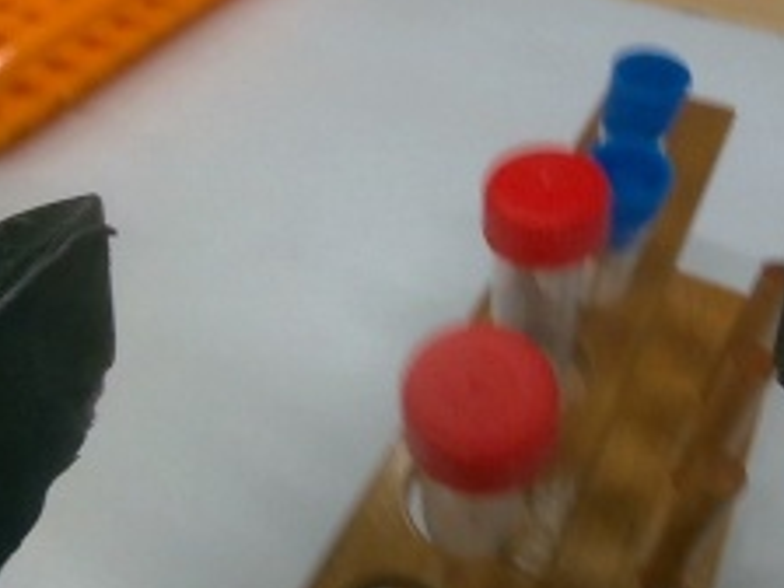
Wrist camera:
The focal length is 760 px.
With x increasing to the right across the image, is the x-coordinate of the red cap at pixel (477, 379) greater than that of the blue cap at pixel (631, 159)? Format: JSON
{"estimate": "no"}
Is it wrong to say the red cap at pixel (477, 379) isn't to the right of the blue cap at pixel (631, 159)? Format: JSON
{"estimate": "no"}
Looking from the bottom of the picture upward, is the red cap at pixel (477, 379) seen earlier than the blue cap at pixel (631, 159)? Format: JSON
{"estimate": "yes"}
